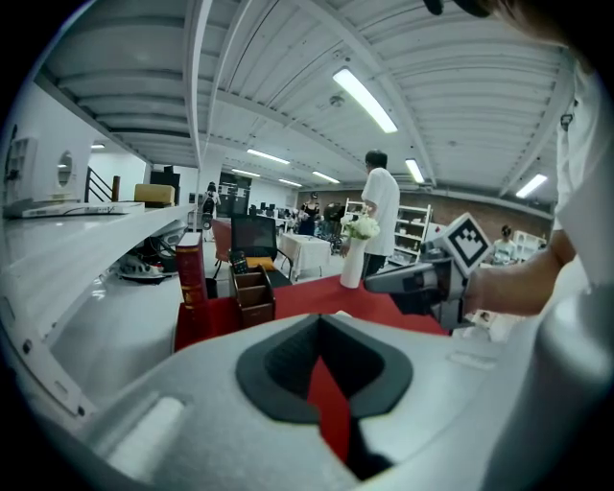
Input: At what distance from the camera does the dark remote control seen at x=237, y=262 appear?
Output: 41 centimetres.
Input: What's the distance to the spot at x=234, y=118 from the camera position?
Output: 225 centimetres.
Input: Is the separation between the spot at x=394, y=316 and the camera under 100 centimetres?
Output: Yes.
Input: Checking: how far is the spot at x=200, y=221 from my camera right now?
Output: 409 centimetres.
